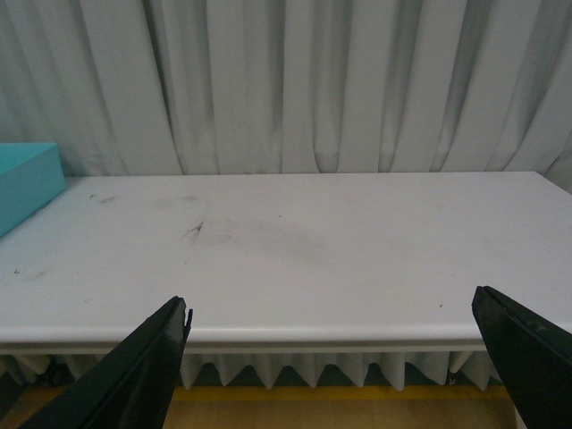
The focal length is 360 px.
Does the spot at x=290, y=52 sit beyond the 1300mm mark from the camera? Reply YES or NO.

NO

Find the distance between the spot at x=312, y=61 and the camera. Answer in mm. Leave out the unit.

638

The spot at x=552, y=326 is how far from the camera? Answer in mm. Leave out the unit.

79

For the log: distance between the spot at x=552, y=326 and the spot at x=290, y=52? Answer in mm. Leave out the unit.

632

What depth does the camera see the spot at x=482, y=206 at? Answer in mm. Leave out the unit.

646

distance from camera to the spot at x=425, y=133? Answer in mm. Leave out the unit.

708

